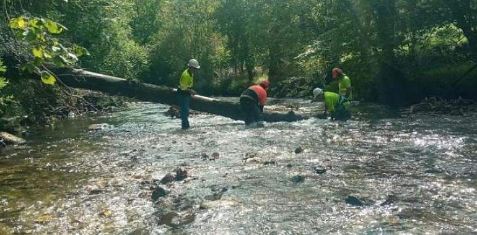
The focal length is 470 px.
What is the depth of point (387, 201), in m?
7.229
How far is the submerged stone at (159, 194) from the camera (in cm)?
801.6
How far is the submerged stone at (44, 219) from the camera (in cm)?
707.0
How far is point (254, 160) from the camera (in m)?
10.516
